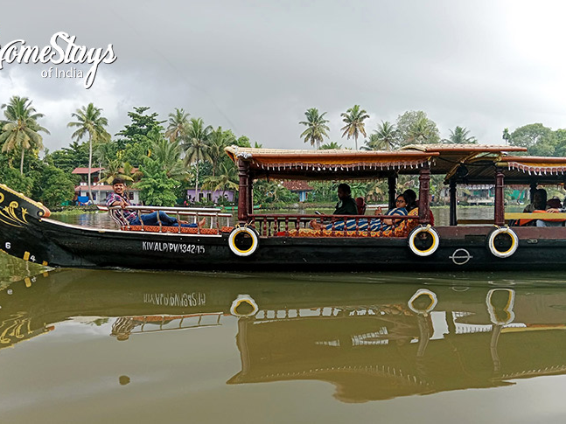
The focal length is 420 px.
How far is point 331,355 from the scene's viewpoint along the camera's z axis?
3171 millimetres

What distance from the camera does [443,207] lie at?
35053 mm

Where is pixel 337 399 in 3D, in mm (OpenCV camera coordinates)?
(325, 1132, 2511)

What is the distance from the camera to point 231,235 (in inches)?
219

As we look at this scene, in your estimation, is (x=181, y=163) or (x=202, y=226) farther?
(x=181, y=163)

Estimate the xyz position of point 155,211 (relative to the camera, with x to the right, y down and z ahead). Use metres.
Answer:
(-1.80, -0.01, 5.81)

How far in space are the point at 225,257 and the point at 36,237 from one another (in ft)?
8.79

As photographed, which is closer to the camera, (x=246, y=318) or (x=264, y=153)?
(x=246, y=318)

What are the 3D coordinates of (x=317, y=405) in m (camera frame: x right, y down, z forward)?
(0.20, 1.13, 2.44)

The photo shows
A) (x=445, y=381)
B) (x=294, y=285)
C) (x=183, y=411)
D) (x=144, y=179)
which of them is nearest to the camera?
(x=183, y=411)

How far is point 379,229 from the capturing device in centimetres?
602

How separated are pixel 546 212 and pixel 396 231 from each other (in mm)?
2203

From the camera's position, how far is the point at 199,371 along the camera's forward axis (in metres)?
2.86

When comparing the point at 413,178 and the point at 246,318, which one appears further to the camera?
the point at 413,178

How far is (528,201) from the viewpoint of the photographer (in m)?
8.05

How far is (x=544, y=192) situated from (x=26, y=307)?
7.73 m

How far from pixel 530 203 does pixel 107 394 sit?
24.6 ft

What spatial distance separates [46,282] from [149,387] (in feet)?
12.6

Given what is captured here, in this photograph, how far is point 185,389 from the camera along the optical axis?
8.53 ft

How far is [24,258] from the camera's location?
577 cm

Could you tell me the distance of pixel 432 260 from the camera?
5.77 metres

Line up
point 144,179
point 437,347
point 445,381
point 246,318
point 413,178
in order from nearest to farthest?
point 445,381, point 437,347, point 246,318, point 144,179, point 413,178

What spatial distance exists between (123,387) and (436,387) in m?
1.99
